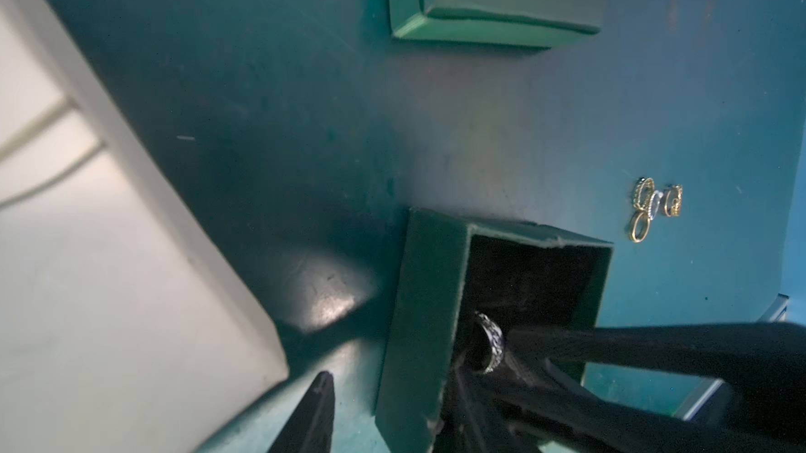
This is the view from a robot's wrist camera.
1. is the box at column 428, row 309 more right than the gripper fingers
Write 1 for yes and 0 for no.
1
